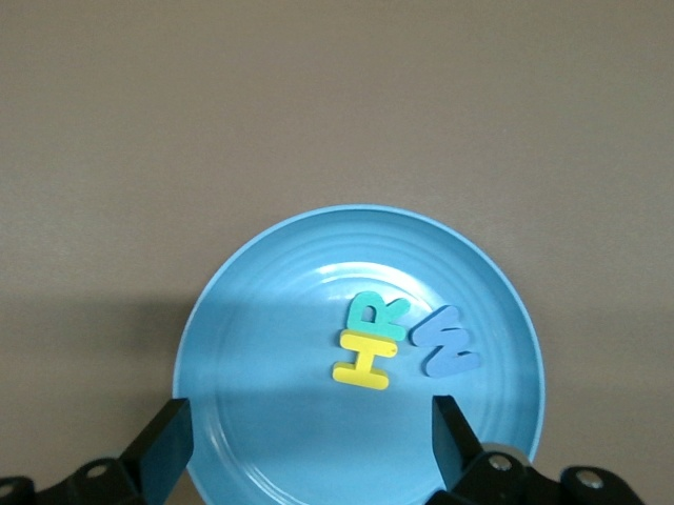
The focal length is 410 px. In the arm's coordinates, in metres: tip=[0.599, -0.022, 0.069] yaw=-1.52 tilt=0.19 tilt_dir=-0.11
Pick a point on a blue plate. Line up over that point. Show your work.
Blue plate: pixel (286, 433)
Spot straight below the gripper: (315, 367)
Offset right in the image ≈ -0.016 m
Offset up in the image ≈ -0.036 m
Image right, in the arm's axes = (cos(yaw), sin(yaw)) = (cos(-1.52), sin(-1.52)) = (0.051, -0.999)
Image up, in the arm's axes = (-sin(yaw), cos(yaw)) = (0.999, 0.051)
Move = offset right * image right + offset up * image up = -0.016 * (0.051, -0.999) + (-0.036) * (0.999, 0.051) = (-0.037, 0.014) m
New position = tip + move = (0.599, -0.022) + (-0.037, 0.014) = (0.562, -0.008) m
Distance to move = sqrt((-0.037)^2 + 0.014^2) = 0.040 m
Lined up to begin with (within 0.02 m)? 0.040 >= 0.02, so no
